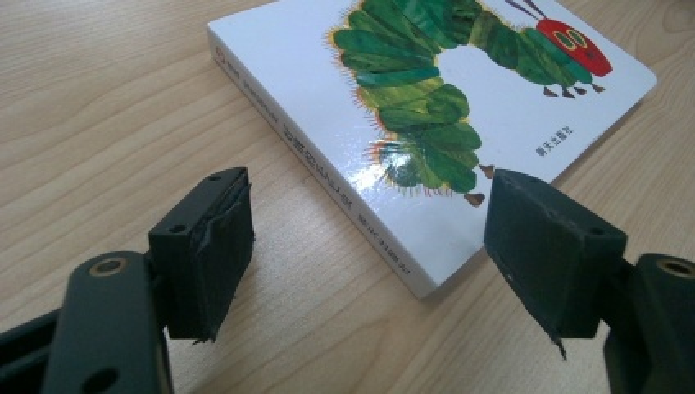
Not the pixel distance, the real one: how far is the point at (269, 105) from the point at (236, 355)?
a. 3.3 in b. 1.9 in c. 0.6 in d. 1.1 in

a. 3.3 in

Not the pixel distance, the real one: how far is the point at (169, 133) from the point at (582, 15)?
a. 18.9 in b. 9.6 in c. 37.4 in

b. 9.6 in

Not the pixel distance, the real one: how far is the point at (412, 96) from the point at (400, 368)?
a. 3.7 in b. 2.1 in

a. 3.7 in

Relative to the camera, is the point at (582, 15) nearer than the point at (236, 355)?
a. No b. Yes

a. No

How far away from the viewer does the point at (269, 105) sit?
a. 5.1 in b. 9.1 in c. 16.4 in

a. 5.1 in

